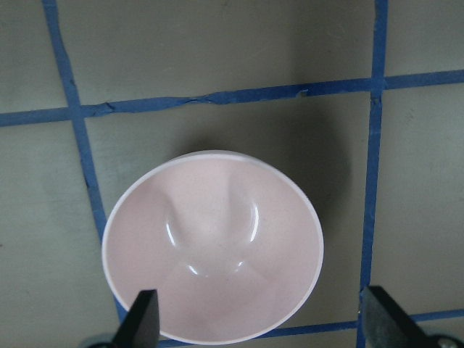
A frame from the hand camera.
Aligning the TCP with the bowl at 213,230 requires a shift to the left.
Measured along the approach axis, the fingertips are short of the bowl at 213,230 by 135 millimeters.
